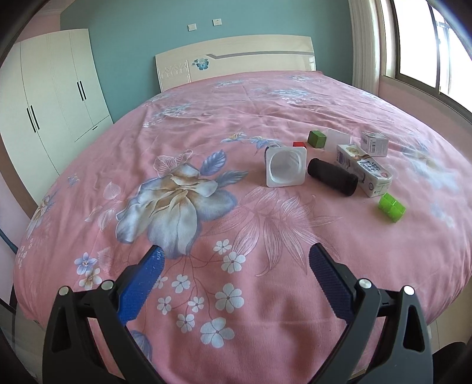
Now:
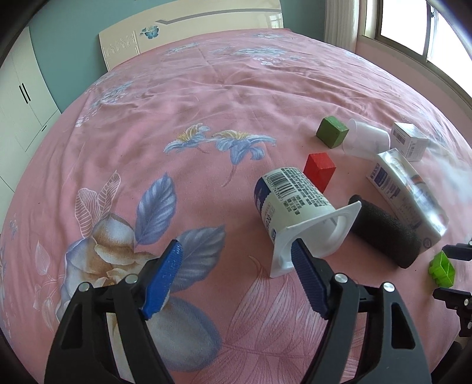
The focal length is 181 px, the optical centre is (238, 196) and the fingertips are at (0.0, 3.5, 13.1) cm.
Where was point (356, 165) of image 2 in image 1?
[329, 155]
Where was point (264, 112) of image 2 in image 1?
[279, 130]
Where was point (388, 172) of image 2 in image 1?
[343, 152]
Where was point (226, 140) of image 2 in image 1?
[255, 139]
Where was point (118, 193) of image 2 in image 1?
[191, 156]
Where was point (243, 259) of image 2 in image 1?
[255, 179]
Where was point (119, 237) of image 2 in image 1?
[189, 173]
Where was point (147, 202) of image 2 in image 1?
[209, 160]
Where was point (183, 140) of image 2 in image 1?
[232, 138]
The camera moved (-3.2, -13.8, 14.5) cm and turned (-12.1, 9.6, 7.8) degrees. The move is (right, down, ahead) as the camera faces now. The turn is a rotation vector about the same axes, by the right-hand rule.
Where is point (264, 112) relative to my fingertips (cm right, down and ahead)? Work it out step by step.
Same point in image 1: (279, 130)
Lens distortion: too large to triangulate
Depth ≈ 24.6 cm
Right of the camera ≈ 3.9 cm
Down from the camera ≈ -12.4 cm
From the fingertips = (right, down, depth) - fingertips = (3.9, -12.4, 24.6) - (0.0, 3.5, 13.1) = (3.9, -15.9, 11.5) cm
Between the fingers? no
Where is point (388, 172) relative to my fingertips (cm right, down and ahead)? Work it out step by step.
Same point in image 1: (343, 152)
Lens distortion: too large to triangulate
Depth ≈ 14.1 cm
Right of the camera ≈ 16.0 cm
Down from the camera ≈ -2.5 cm
From the fingertips = (right, down, depth) - fingertips = (16.0, -2.5, 14.1) - (0.0, 3.5, 13.1) = (16.0, -6.0, 1.0) cm
Between the fingers? no
